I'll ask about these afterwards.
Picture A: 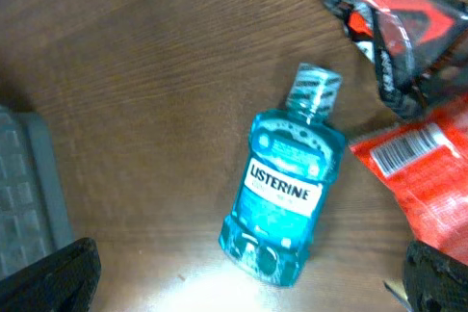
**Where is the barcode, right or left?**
Right.

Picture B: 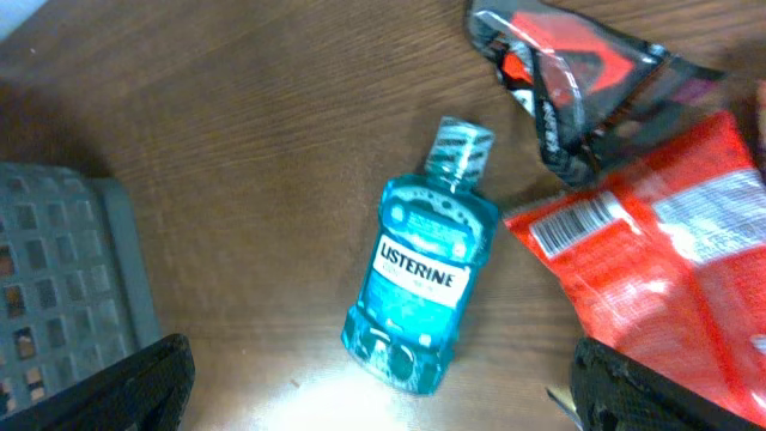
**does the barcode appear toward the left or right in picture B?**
Right.

